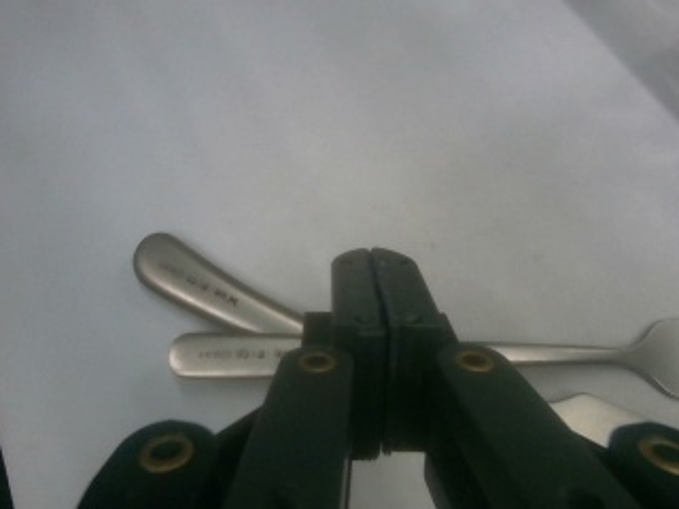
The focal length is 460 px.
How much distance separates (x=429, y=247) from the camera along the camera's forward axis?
0.480 ft

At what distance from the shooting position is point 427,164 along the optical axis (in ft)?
0.511

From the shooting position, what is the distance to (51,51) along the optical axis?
179mm

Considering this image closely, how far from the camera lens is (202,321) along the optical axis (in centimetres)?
14.1

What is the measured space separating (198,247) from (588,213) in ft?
0.412

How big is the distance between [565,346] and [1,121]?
8.26 inches

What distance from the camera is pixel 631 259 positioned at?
0.142 metres

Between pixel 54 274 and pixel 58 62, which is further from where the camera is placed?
pixel 58 62

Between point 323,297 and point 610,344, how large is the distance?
0.084 m

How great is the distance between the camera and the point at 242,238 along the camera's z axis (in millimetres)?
150

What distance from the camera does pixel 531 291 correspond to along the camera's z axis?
140 millimetres

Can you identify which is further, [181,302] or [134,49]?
[134,49]

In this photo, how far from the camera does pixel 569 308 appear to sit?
0.138 meters

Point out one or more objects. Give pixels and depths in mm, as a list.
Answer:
- knife [198,281]: 141 mm

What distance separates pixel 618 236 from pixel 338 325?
11.2 cm

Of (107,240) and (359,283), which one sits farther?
(107,240)

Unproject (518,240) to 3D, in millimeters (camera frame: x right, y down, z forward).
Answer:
(56, -4, 146)

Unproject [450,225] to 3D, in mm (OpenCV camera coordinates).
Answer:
(35, -9, 148)
